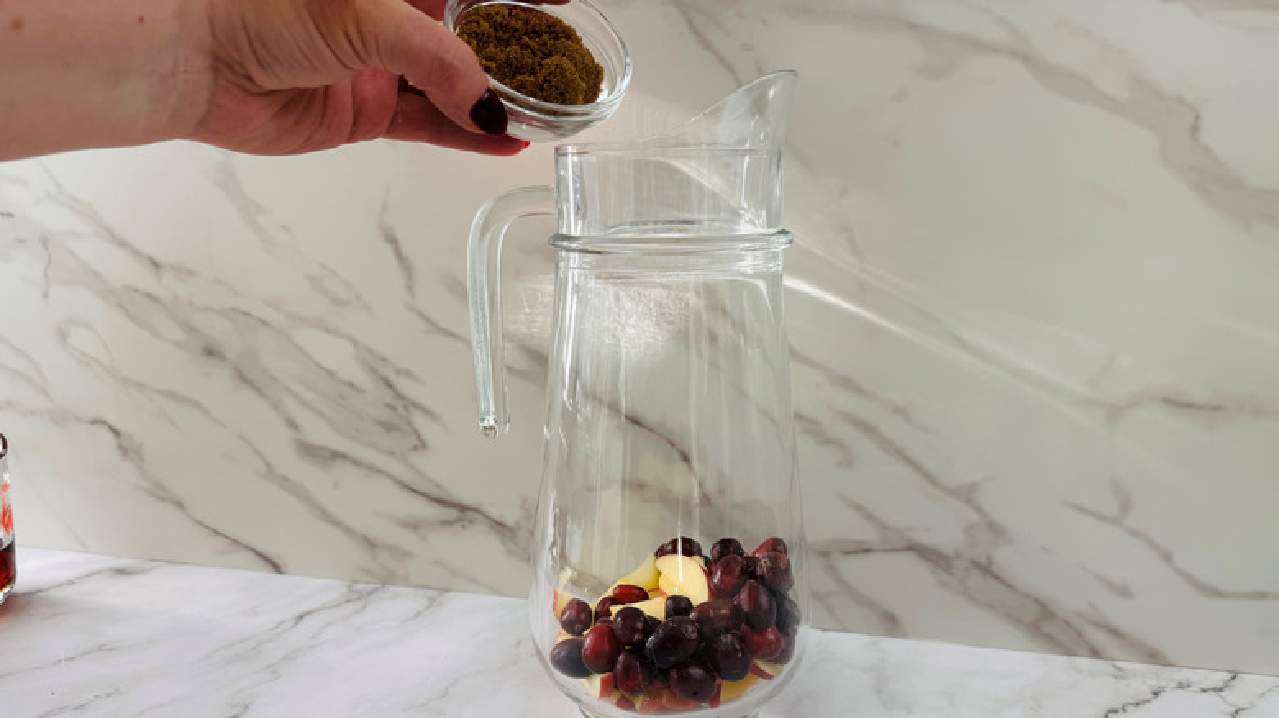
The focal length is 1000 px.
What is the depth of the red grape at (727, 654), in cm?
54.9
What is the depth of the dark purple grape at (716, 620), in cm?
54.8
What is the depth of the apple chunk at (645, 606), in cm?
56.0
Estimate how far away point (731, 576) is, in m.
0.56
